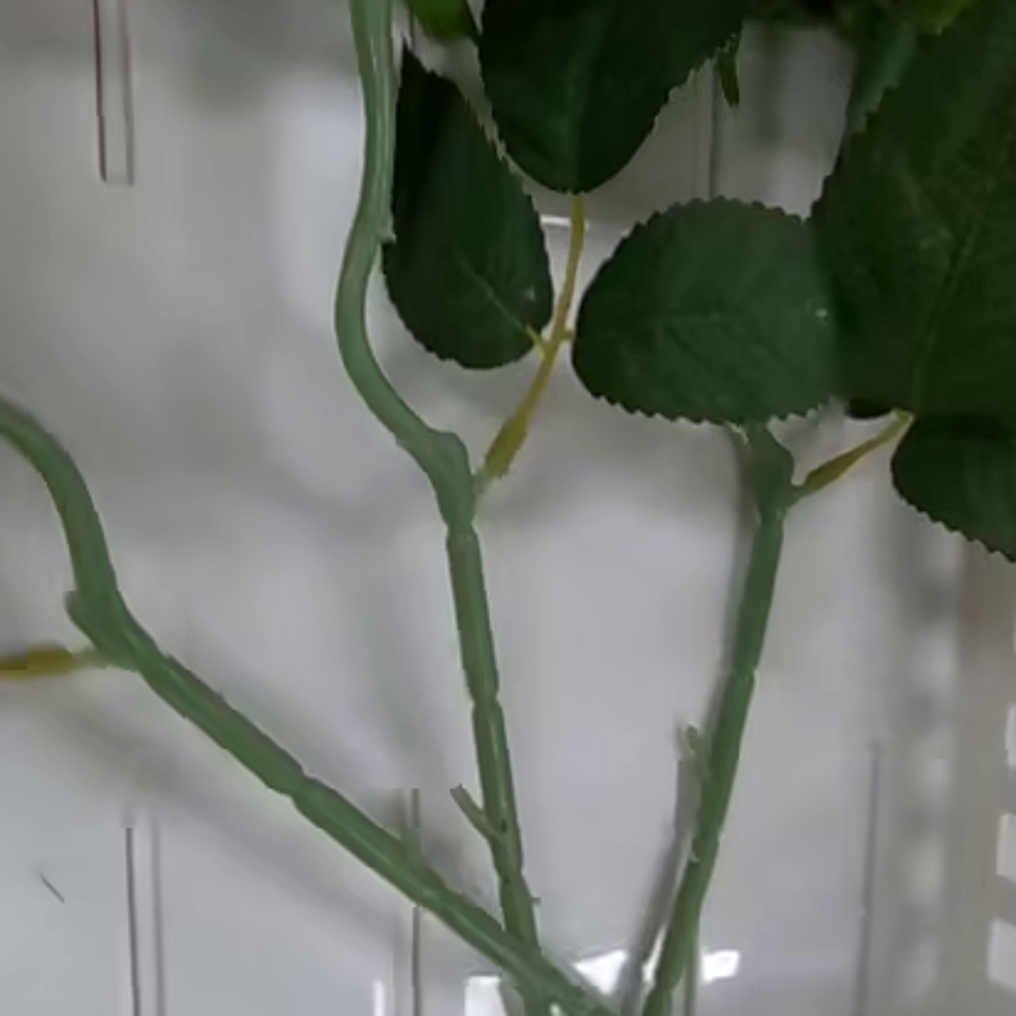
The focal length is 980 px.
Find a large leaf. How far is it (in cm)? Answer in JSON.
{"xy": [735, 312], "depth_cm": 13.5}
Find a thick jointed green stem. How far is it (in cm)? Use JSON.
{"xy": [772, 488], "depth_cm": 19.5}
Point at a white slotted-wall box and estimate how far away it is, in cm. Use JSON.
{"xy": [888, 856], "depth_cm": 21.4}
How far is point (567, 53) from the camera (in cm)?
14.6
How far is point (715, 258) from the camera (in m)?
0.135
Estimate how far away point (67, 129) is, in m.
0.149
